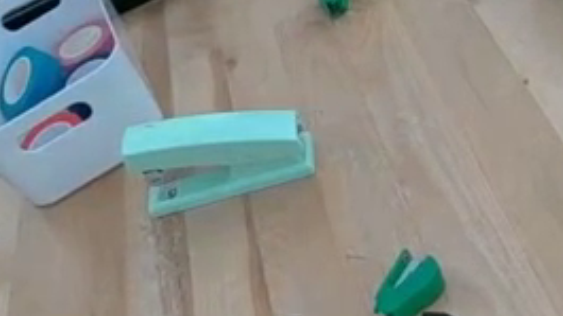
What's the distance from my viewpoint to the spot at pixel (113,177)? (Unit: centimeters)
Around 52.5 cm

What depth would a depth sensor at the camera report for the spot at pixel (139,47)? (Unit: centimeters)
Around 63.6 cm

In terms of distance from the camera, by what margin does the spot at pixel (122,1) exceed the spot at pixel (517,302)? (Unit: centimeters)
Around 35.1 cm

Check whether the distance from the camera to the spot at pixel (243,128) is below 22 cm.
No

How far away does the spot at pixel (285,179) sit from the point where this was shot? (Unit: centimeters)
Around 44.7 cm

